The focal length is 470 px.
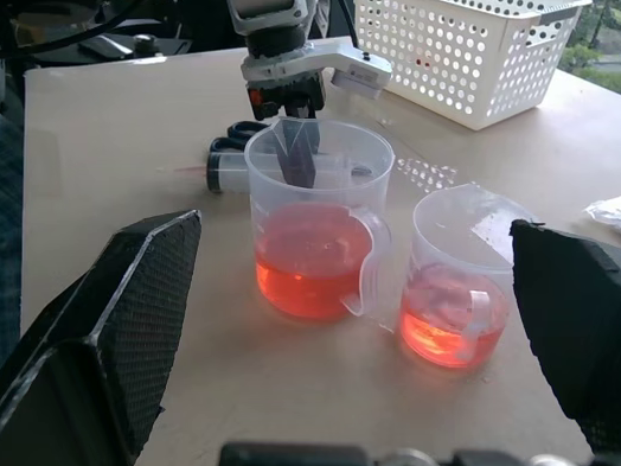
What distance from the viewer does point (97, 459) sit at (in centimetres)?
6.6

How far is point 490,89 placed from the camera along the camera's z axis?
1.576 feet

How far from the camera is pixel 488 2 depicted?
1.994 ft

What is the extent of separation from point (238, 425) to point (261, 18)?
0.264m

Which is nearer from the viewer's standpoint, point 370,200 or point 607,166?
point 370,200

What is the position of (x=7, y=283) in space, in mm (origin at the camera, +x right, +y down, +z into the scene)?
(-431, 73, 664)

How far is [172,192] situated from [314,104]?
144 millimetres

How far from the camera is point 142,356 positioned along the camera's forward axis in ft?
0.234

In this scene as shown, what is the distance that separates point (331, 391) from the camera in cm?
25.6

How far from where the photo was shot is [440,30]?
49.0 cm

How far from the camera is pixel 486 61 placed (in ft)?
1.529

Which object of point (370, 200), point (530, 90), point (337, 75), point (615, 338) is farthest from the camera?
point (530, 90)

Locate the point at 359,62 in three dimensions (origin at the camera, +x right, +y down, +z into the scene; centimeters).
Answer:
(3.7, -12.7, 34.3)

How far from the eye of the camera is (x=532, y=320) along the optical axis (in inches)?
3.56

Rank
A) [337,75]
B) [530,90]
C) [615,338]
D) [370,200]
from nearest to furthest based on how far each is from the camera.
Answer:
[615,338], [370,200], [337,75], [530,90]

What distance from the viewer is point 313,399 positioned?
253 mm

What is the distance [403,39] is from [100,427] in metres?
0.549

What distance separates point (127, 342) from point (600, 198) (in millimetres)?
438

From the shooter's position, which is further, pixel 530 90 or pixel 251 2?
pixel 530 90

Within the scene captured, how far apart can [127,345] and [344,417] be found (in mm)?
200

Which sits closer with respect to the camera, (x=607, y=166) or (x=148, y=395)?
(x=148, y=395)

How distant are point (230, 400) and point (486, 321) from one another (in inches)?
5.54

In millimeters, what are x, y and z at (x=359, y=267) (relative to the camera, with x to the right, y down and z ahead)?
(28, 20, 270)
